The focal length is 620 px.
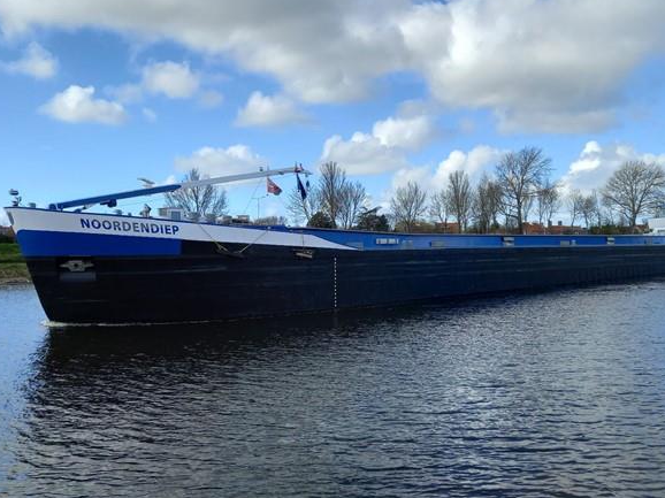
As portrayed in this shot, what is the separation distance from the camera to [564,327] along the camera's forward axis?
21.0 metres

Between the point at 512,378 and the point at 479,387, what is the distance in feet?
3.71

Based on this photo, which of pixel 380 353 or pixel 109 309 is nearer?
pixel 380 353

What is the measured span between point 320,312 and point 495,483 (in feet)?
55.0

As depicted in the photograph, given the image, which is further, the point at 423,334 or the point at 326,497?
the point at 423,334

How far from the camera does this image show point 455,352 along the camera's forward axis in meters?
16.5

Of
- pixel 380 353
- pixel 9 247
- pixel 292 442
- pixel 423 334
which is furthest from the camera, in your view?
pixel 9 247

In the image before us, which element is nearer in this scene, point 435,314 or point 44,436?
point 44,436

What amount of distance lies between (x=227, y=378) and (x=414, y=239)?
57.1ft

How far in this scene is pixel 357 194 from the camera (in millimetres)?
75664

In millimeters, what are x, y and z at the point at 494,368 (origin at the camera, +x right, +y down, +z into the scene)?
(3764, 2794, 14549)

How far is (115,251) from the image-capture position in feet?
64.6

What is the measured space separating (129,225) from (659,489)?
16518mm

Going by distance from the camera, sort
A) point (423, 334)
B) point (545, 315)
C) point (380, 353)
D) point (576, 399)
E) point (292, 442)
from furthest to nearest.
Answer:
point (545, 315)
point (423, 334)
point (380, 353)
point (576, 399)
point (292, 442)

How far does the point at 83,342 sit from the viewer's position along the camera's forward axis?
18.3 meters

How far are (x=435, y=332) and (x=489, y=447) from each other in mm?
10546

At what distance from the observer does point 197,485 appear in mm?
7986

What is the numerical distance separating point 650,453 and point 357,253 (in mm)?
17456

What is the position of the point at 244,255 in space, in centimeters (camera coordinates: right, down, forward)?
(-311, 25, 2178)

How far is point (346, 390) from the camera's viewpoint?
41.1 feet

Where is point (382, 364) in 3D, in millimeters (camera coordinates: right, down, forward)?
(1205, 2787, 15040)

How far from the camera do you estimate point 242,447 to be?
367 inches

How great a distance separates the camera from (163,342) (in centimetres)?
1781
